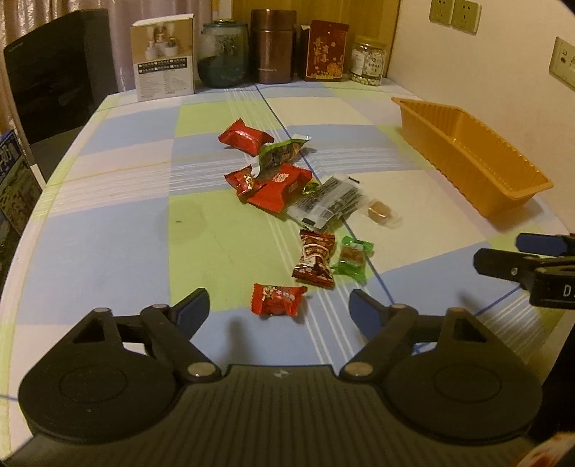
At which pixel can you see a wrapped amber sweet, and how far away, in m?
(380, 212), 0.269 m

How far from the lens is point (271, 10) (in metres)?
0.46

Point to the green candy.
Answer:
(353,258)

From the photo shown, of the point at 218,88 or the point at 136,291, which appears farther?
the point at 218,88

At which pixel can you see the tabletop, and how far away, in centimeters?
(107, 233), 23.9 centimeters

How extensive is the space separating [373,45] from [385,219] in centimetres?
57.9

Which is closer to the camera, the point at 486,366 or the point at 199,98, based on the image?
the point at 486,366

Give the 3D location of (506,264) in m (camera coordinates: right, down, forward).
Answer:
(0.145, 0.024, 0.124)

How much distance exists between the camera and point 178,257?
8.94 inches

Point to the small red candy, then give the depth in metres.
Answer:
[278,299], 0.188 metres

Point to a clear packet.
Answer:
(328, 204)

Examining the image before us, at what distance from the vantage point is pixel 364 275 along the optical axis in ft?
0.74

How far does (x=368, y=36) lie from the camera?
2.060 feet

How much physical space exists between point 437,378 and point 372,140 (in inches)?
16.23

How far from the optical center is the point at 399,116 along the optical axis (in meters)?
0.50

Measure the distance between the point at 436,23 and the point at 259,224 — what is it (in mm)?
733

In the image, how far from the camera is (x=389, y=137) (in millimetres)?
420

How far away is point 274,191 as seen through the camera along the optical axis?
0.878 feet

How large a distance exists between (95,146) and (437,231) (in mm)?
520

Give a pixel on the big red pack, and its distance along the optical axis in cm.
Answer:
(281,187), 26.7 cm

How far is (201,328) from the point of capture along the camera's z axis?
0.600 feet

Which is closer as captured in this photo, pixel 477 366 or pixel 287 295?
pixel 477 366

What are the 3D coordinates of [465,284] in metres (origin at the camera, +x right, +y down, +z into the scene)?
(0.187, 0.057, 0.218)
